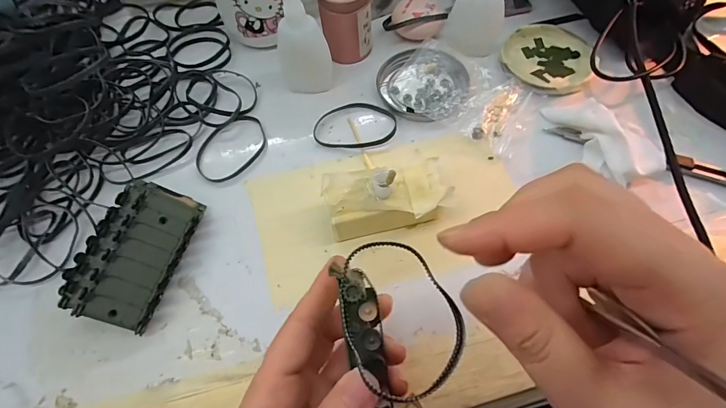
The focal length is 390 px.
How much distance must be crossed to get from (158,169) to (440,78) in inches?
9.98

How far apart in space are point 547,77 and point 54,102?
1.389ft

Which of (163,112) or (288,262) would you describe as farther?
(163,112)

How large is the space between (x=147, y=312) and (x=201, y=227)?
0.225 feet

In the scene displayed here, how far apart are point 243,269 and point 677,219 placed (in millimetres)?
303

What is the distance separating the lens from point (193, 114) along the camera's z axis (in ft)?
1.100

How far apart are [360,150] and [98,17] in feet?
1.064

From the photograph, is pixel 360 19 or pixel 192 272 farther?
pixel 360 19

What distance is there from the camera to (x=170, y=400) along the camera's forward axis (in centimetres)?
24.0

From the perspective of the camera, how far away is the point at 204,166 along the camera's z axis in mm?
321

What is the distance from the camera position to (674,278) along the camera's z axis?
0.361ft

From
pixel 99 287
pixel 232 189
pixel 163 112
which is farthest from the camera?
pixel 163 112

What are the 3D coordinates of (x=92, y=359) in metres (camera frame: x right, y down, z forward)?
(-0.178, 0.102, 0.255)

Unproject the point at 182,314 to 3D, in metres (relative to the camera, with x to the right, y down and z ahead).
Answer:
(-0.124, 0.075, 0.266)

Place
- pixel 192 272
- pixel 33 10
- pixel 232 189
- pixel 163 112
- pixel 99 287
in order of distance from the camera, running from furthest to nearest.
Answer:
pixel 33 10
pixel 163 112
pixel 232 189
pixel 192 272
pixel 99 287

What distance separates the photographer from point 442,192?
10.24 inches

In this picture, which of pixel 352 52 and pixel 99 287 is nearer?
pixel 99 287

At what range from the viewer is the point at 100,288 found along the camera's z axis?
9.74 inches

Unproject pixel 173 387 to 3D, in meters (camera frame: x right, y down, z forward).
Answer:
(-0.119, 0.116, 0.244)

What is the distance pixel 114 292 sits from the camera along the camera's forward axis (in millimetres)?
249

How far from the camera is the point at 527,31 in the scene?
36.8 centimetres

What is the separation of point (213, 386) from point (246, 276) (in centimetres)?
7.2

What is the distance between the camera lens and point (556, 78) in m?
0.345
